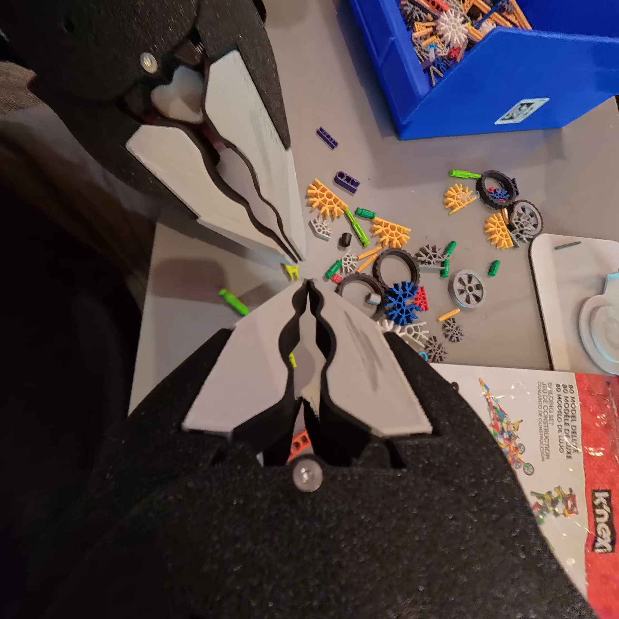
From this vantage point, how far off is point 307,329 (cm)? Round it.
About 20 cm

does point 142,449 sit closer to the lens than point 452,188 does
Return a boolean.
True

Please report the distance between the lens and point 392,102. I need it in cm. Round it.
About 25 cm

